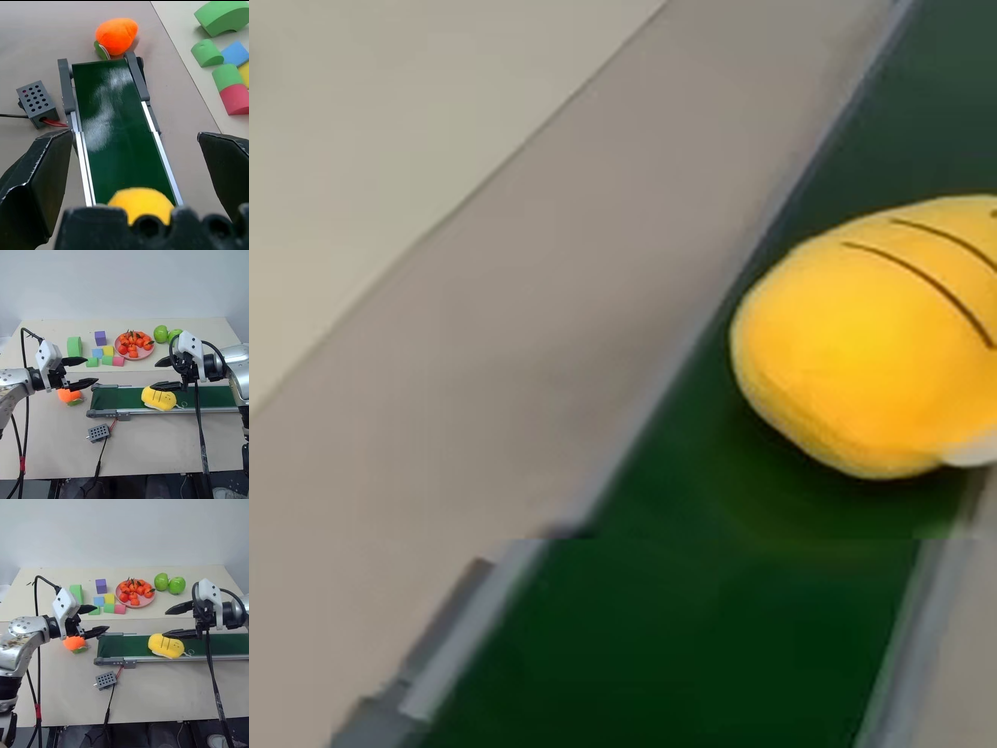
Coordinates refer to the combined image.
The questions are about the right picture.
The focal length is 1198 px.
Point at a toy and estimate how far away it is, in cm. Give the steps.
Position in the image: (916, 334)
Edge pixels: (851, 222), (981, 438)
Size in pixels = sqrt((981 - 851)^2 + (438 - 222)^2) = 252 px
Actual size: about 6.4 cm
Depth = focal length * actual size / size in pixels = 1198 * 6.4 / 252 = 30.4 cm
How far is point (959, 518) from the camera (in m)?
0.294
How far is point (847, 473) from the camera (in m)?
0.295
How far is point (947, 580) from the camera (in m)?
0.279
